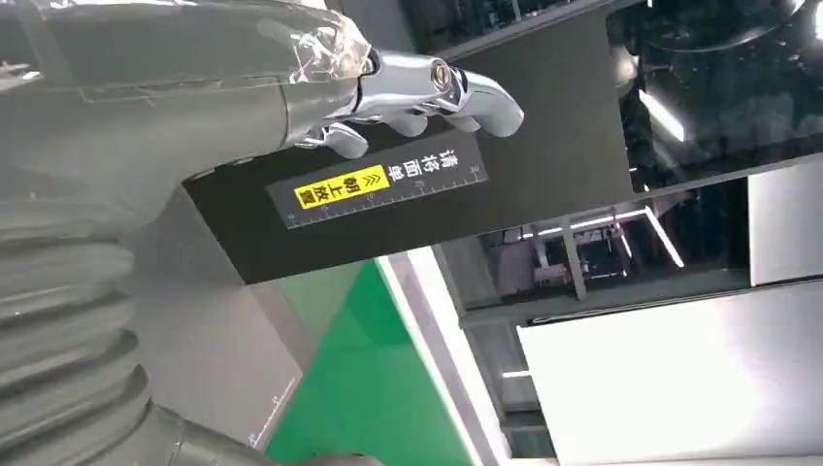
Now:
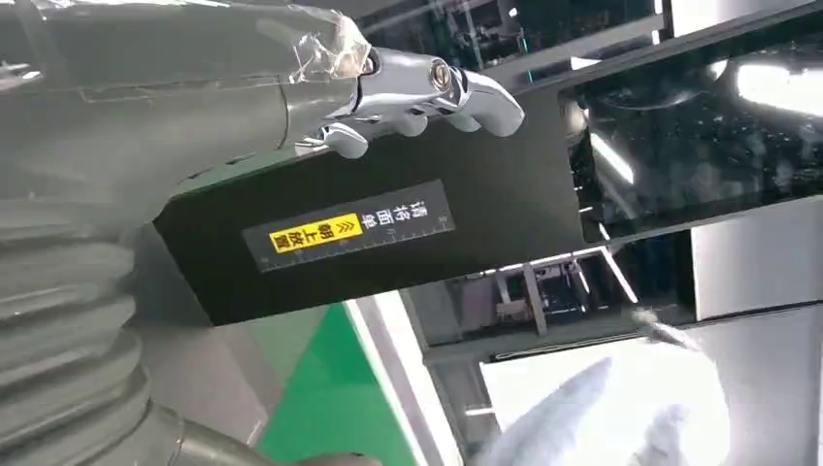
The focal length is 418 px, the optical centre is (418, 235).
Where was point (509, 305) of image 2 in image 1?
[547, 269]
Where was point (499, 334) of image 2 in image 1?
[537, 298]
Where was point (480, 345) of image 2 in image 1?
[518, 309]
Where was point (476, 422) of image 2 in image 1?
[512, 384]
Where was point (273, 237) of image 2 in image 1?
[298, 192]
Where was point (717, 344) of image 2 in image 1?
[772, 311]
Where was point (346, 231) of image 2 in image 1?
[373, 184]
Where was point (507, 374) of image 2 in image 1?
[544, 337]
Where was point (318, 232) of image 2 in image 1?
[344, 186]
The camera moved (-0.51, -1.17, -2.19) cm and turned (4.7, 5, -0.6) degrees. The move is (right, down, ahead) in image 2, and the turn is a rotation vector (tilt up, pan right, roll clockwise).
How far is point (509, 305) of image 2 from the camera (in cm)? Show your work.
Same point in image 1: (547, 269)
Lens distortion: small
Without the rotation = (547, 269) rotated by (-4.7, -5, 0.6) degrees = (509, 304)
Disparity in y = 304 - 305 = -1 px, too small to triangulate
Estimated depth ~ 313.6 cm
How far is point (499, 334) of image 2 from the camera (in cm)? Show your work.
Same point in image 1: (537, 298)
Lens distortion: small
Without the rotation = (537, 298) rotated by (-4.7, -5, 0.6) degrees = (499, 333)
Disparity in y = 333 - 334 = -1 px, too small to triangulate
Estimated depth ~ 322.0 cm
